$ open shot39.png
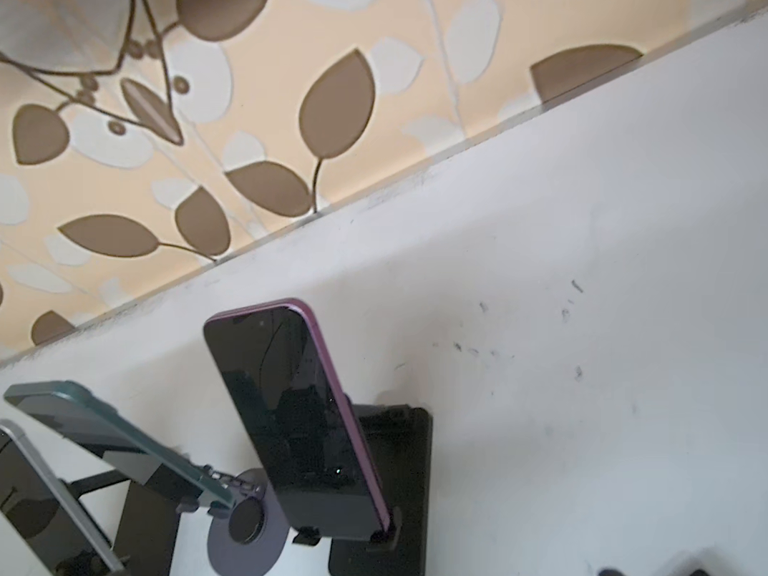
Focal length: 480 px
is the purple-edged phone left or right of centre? Left.
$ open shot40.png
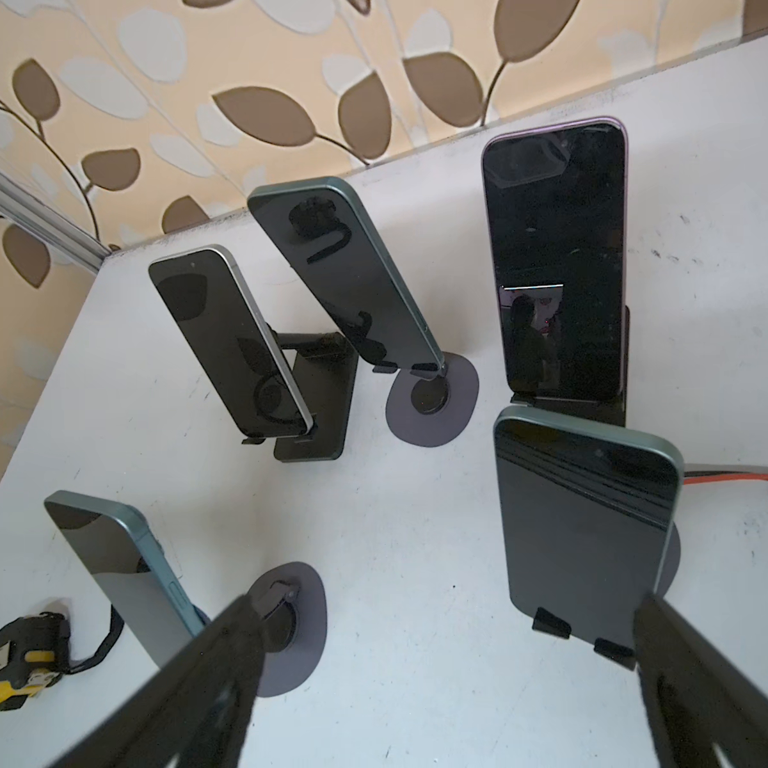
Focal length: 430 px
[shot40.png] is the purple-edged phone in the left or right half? Right.
